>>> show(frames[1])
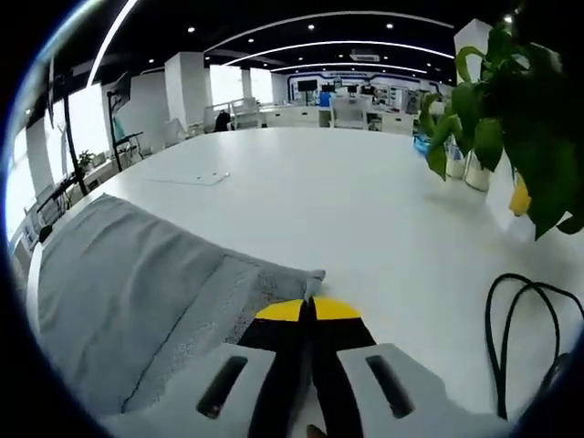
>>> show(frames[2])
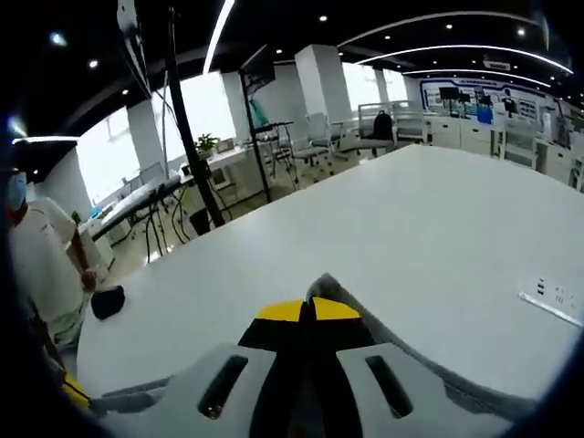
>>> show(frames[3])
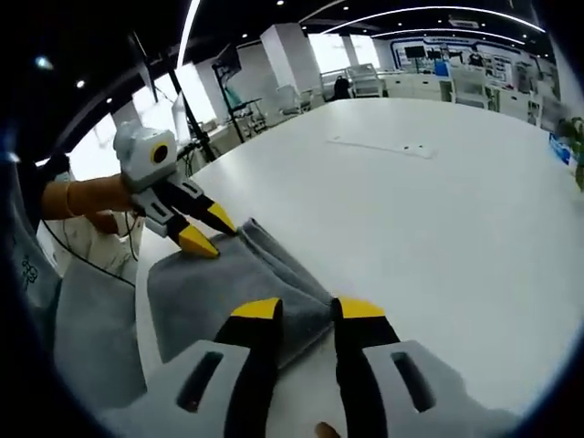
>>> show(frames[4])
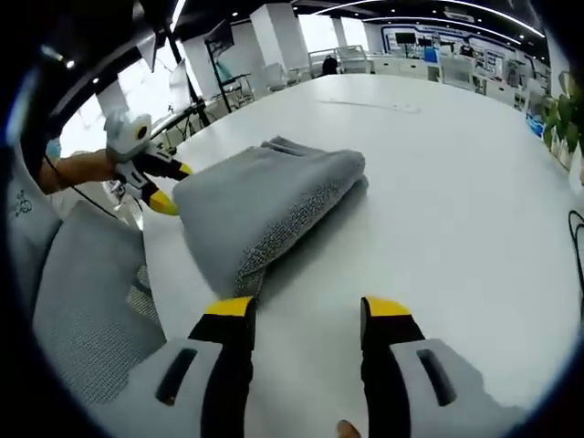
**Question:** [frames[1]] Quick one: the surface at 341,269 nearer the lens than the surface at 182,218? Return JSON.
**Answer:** {"answer": true}

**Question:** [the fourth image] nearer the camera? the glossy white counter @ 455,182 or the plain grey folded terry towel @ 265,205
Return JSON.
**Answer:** {"answer": "plain grey folded terry towel"}

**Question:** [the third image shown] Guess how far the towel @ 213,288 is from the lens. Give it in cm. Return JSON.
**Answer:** {"answer_cm": 16.0}

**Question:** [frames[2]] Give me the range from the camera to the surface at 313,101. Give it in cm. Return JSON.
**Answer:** {"answer_cm": 372.0}

